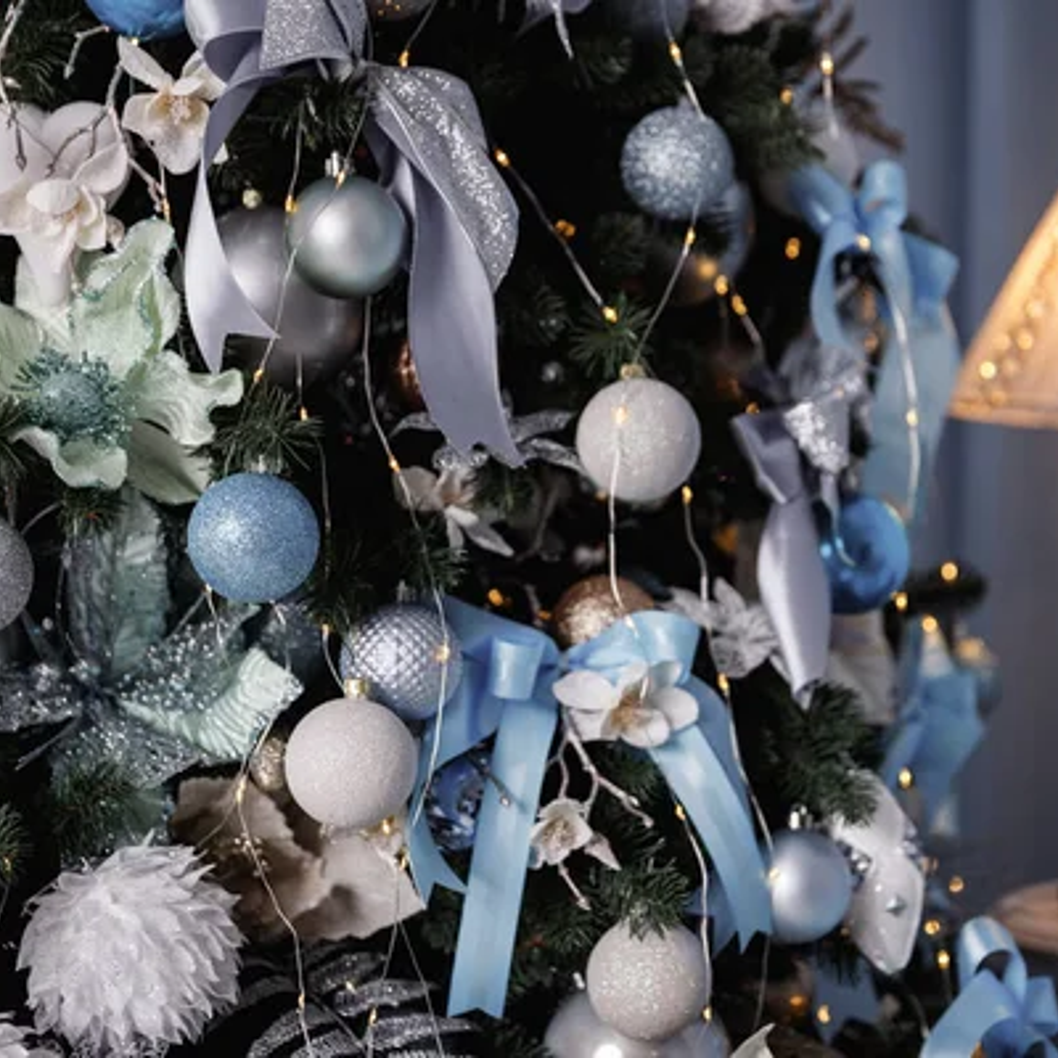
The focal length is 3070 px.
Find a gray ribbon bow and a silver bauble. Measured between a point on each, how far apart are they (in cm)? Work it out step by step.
Gray ribbon bow: pixel (794, 525), depth ≈ 163.8 cm
Silver bauble: pixel (302, 305), depth ≈ 148.7 cm
Offset in the image plane ≈ 26.7 cm
Depth offset = 163.8 − 148.7 = 15.1 cm
Straight-line distance = √(offset in the image plane² + depth offset²) = √(26.7² + 15.1²) = 30.7 cm
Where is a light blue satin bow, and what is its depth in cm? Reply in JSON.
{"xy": [517, 784], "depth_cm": 153.5}
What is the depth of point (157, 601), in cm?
150.3
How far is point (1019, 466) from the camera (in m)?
2.580
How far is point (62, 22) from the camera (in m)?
1.483
